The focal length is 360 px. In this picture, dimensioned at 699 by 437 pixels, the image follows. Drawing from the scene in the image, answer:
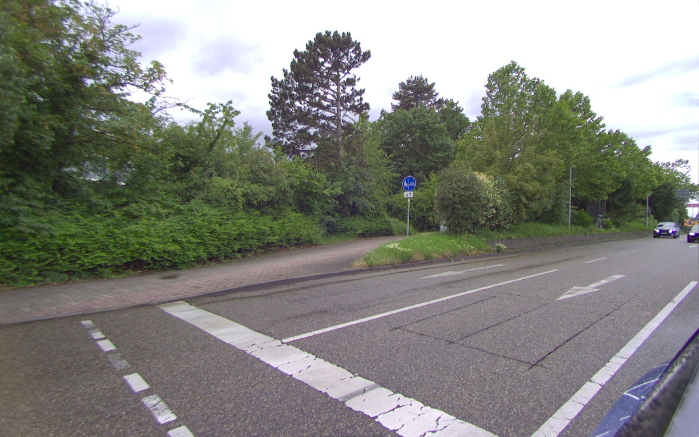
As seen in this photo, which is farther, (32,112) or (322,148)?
(322,148)

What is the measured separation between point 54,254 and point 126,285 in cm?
188

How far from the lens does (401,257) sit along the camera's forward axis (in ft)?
38.4

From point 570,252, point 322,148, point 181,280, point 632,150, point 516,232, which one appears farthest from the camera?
point 632,150

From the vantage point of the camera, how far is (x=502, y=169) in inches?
843

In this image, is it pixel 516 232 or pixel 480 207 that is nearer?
pixel 480 207

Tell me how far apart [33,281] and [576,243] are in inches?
1038

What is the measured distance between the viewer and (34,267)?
26.0 feet

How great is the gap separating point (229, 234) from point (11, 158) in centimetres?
578

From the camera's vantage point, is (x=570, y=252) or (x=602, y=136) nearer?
(x=570, y=252)

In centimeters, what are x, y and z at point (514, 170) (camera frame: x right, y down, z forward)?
(946, -234, 2009)

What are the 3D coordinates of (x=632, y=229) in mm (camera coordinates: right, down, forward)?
(29235, 1501, 36784)

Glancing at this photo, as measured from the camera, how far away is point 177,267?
10504mm

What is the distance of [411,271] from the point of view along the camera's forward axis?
33.7 feet

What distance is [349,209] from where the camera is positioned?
23.1m

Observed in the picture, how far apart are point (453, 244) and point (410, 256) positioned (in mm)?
3079

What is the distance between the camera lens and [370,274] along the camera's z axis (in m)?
9.77

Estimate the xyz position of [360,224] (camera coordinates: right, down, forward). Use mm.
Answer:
(969, 602, 22412)

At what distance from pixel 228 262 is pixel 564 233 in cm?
2114

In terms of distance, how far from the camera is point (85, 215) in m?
9.16

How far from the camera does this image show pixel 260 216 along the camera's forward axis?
13.5 meters

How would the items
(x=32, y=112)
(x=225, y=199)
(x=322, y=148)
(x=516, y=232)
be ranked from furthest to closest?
(x=322, y=148) → (x=516, y=232) → (x=225, y=199) → (x=32, y=112)

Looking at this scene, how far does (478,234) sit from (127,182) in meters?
14.5
